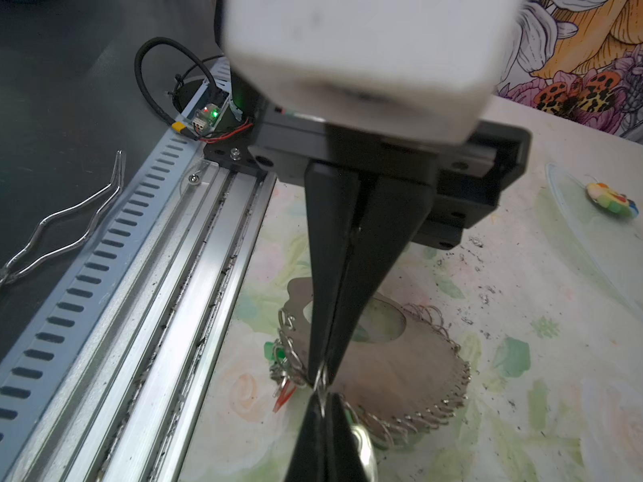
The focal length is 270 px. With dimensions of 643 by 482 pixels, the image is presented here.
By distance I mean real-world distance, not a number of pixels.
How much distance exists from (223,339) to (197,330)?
0.02 meters

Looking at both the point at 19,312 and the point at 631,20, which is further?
the point at 631,20

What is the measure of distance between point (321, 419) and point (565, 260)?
40.3cm

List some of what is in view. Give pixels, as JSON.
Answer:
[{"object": "keys", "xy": [273, 352]}, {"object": "keyring", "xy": [406, 366]}]

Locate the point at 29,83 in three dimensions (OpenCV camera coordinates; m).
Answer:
(-0.319, -0.161, 0.307)

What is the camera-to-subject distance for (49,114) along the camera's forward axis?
0.950 feet

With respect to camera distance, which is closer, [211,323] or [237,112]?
[211,323]

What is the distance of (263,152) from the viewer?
0.343ft

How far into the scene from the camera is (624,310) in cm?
31.1

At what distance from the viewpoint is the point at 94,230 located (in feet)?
0.77

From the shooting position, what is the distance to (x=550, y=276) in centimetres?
31.5

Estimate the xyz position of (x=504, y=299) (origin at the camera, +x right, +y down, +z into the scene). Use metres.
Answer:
(0.195, 0.060, 0.283)

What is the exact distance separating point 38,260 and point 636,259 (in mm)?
672

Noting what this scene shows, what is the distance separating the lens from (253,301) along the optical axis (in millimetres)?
230

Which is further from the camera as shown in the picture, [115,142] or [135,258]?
[115,142]

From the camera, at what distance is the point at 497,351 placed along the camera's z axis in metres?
0.25

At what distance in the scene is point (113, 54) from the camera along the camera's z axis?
1.189 feet

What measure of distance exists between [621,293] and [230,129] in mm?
507
